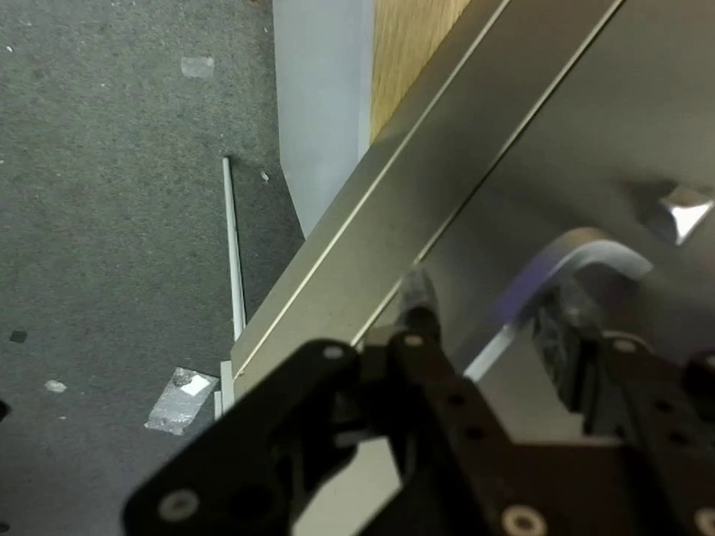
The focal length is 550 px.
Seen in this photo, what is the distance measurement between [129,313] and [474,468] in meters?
1.459

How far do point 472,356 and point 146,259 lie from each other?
1285 millimetres

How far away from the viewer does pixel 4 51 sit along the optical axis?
1031mm

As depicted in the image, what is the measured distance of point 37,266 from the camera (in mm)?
1282

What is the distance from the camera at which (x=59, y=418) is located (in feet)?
5.094

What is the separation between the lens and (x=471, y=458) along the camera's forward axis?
0.080 metres

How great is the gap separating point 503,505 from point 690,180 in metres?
0.145

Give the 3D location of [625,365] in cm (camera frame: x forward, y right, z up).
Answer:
(11.5, 5.7, -2.1)

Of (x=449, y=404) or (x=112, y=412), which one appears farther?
(x=112, y=412)

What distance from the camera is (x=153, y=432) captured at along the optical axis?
1.660 meters

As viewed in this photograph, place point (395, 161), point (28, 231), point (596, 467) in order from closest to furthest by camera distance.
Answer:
point (596, 467)
point (395, 161)
point (28, 231)

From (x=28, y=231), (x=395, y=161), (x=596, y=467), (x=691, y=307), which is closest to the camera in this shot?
(x=596, y=467)

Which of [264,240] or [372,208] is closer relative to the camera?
[372,208]

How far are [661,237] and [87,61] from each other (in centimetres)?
115.8

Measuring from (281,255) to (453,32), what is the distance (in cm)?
112.0

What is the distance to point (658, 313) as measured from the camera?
0.547 ft

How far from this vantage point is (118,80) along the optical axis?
3.615 feet

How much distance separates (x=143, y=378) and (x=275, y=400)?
1570 millimetres

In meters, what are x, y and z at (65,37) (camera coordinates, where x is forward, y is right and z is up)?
(1.043, -0.547, 0.432)

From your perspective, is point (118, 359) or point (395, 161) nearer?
point (395, 161)

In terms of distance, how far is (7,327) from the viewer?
1357mm

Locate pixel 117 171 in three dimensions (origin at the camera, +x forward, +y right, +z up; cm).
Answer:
(120.0, -51.9, 20.9)

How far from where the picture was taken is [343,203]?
0.365 m
